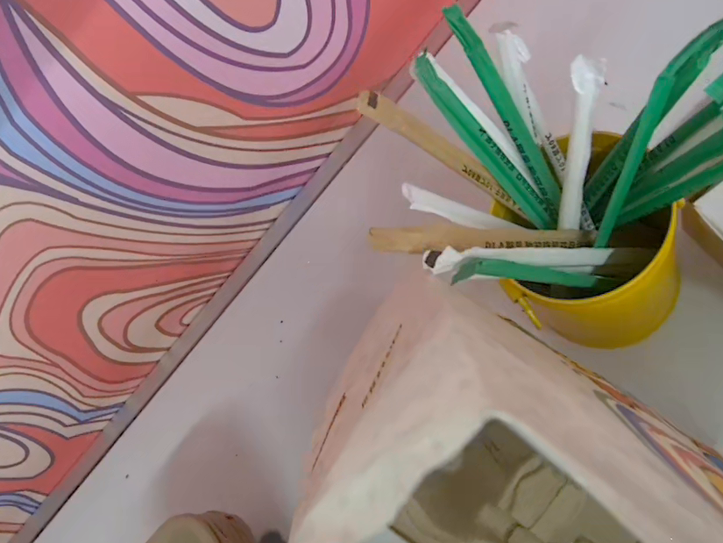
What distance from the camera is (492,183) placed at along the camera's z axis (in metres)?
0.360

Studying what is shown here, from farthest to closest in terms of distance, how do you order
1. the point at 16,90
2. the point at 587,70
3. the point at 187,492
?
the point at 187,492 > the point at 16,90 > the point at 587,70

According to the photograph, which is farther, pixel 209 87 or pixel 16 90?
pixel 209 87

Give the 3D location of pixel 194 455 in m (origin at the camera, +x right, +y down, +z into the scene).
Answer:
(-0.158, 0.160, 0.542)

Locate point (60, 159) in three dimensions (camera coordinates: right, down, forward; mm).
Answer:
(-235, -82, 427)

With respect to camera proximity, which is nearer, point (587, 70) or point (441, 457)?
point (441, 457)

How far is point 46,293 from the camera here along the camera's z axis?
19.11 inches

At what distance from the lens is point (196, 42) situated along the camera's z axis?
0.445 metres

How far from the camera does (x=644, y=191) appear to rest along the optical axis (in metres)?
0.318

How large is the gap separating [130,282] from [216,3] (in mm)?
252

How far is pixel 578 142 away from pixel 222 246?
1.245 feet

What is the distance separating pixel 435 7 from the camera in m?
0.578

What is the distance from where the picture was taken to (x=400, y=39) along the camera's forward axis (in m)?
0.574

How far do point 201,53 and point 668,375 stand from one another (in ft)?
1.292

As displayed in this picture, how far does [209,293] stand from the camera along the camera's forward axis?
0.607 meters

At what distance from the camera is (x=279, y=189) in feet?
1.920

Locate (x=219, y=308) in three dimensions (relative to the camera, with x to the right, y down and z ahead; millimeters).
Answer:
(-151, 35, 602)

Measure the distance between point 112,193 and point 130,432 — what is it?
24.4 cm

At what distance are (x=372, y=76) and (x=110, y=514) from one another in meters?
0.480

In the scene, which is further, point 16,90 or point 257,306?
point 257,306

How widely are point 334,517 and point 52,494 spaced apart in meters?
0.656

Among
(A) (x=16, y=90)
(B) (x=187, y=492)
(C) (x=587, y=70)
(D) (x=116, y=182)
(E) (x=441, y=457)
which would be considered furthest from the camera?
(B) (x=187, y=492)

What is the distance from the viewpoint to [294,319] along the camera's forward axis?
0.539 m
